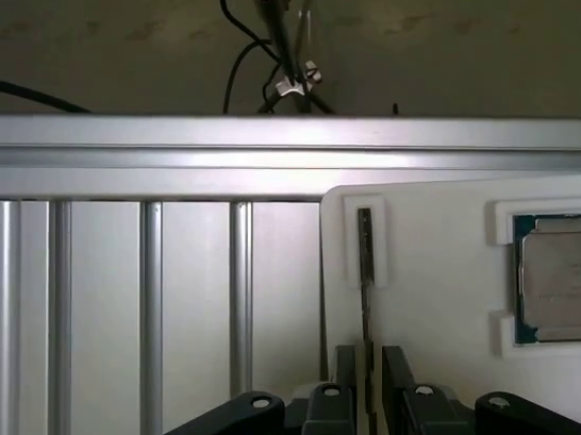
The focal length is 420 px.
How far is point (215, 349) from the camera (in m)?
0.183
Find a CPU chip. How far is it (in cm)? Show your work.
Position in the image: (569, 256)
Edges: (570, 215), (571, 341)
Size in the image = sqrt((571 - 570)^2 + (341 - 215)^2) = 126 px
Actual size: about 5.1 cm
Depth = focal length * actual size / size in the image = 420 * 5.1 / 126 = 17.0 cm
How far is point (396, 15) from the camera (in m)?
1.052
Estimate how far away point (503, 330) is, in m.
0.171
